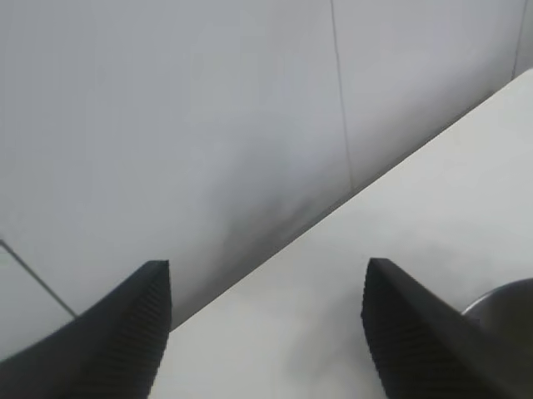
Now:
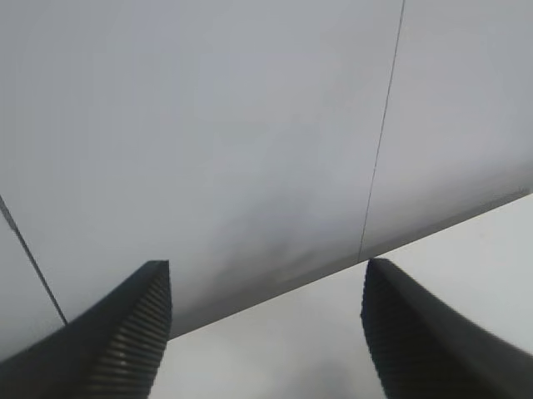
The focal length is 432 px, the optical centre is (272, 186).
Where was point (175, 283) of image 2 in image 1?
[182, 264]
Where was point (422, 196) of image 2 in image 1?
[397, 117]
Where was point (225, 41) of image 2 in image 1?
out of view
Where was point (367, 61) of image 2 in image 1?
out of view
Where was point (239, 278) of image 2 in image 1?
[243, 244]
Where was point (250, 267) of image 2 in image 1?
[250, 230]
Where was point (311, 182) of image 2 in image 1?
[285, 128]
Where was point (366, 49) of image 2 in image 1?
out of view
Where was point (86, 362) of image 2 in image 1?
on the gripper
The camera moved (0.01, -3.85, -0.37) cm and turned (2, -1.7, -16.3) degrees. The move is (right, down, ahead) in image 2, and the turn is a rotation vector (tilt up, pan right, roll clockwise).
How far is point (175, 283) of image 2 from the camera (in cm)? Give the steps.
Same point in image 1: (182, 264)
Lens distortion: small
With the camera's turn undone = (182, 264) rotated by (-2, 1.7, 16.3) degrees = (174, 252)
Parallax in y = 252 - 283 = -31 px
Pixels from centre = 252 - 186 = 66 px
Depth = (focal length * move down - pixels from centre * move ahead) / parallax = (432 * (-3.85) - 66 * (-0.37)) / (-31) = (-1663.2 - (-24.42)) / (-31) = -1638.78 / (-31) = 52.9 cm
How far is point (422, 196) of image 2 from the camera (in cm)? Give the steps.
Same point in image 1: (397, 117)
Lens distortion: small
With the camera's turn undone = (397, 117) rotated by (-2, 1.7, 16.3) degrees = (423, 171)
Parallax in y = 171 - 196 = -25 px
Pixels from centre = 171 - 186 = -15 px
Depth = (focal length * move down - pixels from centre * move ahead) / parallax = (432 * (-3.85) - (-15) * (-0.37)) / (-25) = (-1663.2 - 5.55) / (-25) = -1668.75 / (-25) = 66.8 cm
